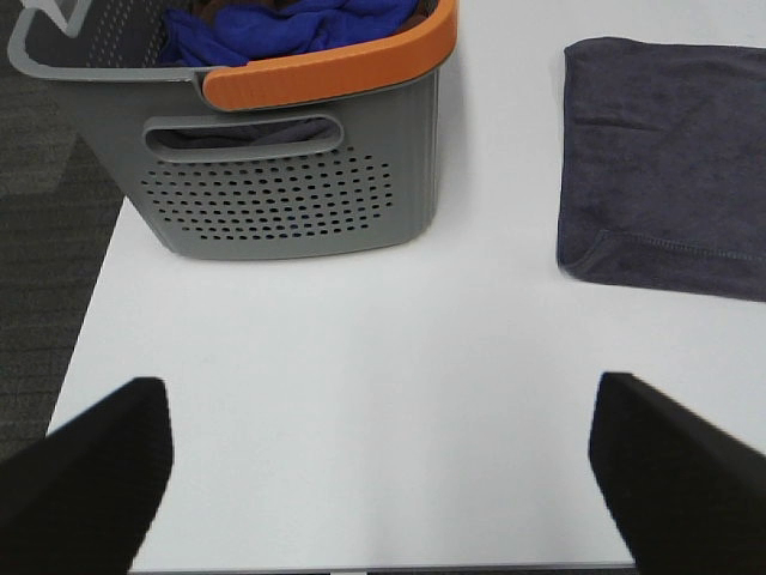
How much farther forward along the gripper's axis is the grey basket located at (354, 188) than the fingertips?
294 mm
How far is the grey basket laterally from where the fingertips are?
13 mm to the left
